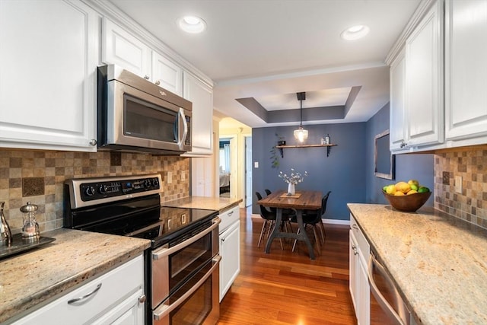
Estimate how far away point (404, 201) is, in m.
1.657
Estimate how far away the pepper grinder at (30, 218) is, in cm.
104.7
